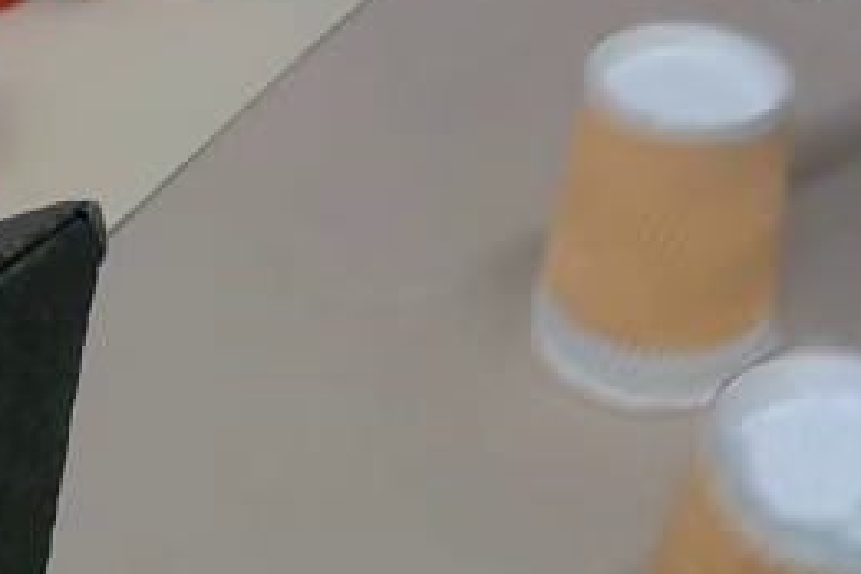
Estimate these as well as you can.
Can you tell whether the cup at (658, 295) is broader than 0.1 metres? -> no
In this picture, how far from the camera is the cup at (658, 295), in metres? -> 0.337 metres
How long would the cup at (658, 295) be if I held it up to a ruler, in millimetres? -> 102 millimetres
